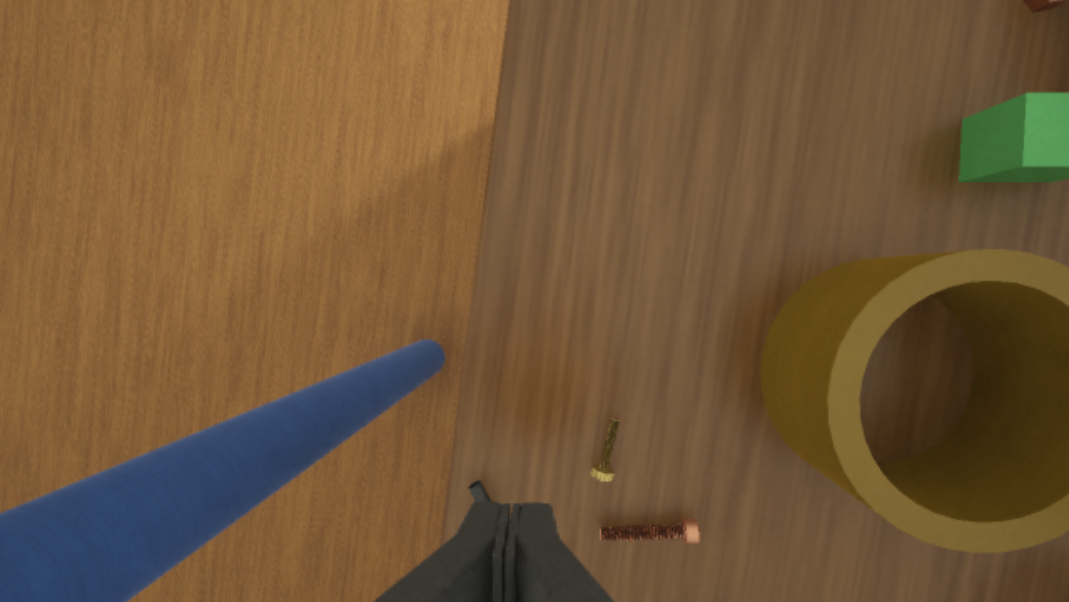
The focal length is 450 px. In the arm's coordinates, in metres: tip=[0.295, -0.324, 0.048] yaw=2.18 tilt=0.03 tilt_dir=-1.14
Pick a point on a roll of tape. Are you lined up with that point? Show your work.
Roll of tape: at (999, 425)
Spot straight below the gripper: (525, 462)
Error right in the picture ≈ 0.181 m
Error up in the picture ≈ 0.025 m
Picture right, in the arm's axes = (cos(yaw), sin(yaw)) = (cos(2.18), sin(2.18)) = (-0.572, 0.820)
Picture up, in the arm's axes = (-sin(yaw), cos(yaw)) = (-0.820, -0.572)
Move = error right × picture right + error up × picture up = 0.181 × (-0.572, 0.820) + 0.025 × (-0.820, -0.572) = (-0.124, 0.134) m
New position = tip + move = (0.295, -0.324) + (-0.124, 0.134) = (0.171, -0.190) m
Distance to move = √((-0.124)² + 0.134²) = 0.183 m
Lined up (within 0.02 m)? 0.183 ≥ 0.02, so no
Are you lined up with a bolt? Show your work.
Bolt: at (603, 467)
Spot straight below the gripper: (525, 462)
Error right in the picture ≈ 0.034 m
Error up in the picture ≈ 0.001 m
Picture right, in the arm's axes = (cos(yaw), sin(yaw)) = (cos(2.18), sin(2.18)) = (-0.572, 0.820)
Picture up, in the arm's axes = (-sin(yaw), cos(yaw)) = (-0.820, -0.572)
Move = error right × picture right + error up × picture up = 0.034 × (-0.572, 0.820) + 0.001 × (-0.820, -0.572) = (-0.020, 0.027) m
New position = tip + move = (0.295, -0.324) + (-0.020, 0.027) = (0.275, -0.297) m
Distance to move = √((-0.020)² + 0.027²) = 0.034 m
Lined up (within 0.02 m)? 0.034 ≥ 0.02, so no
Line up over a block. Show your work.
Block: at (1018, 141)
Spot straight below the gripper: (525, 462)
Error right in the picture ≈ 0.176 m
Error up in the picture ≈ 0.128 m
Picture right, in the arm's axes = (cos(yaw), sin(yaw)) = (cos(2.18), sin(2.18)) = (-0.572, 0.820)
Picture up, in the arm's axes = (-sin(yaw), cos(yaw)) = (-0.820, -0.572)
Move = error right × picture right + error up × picture up = 0.176 × (-0.572, 0.820) + 0.128 × (-0.820, -0.572) = (-0.206, 0.071) m
New position = tip + move = (0.295, -0.324) + (-0.206, 0.071) = (0.089, -0.253) m
Distance to move = √((-0.206)² + 0.071²) = 0.218 m
Lined up already (within 0.02 m)? 0.218 ≥ 0.02, so no
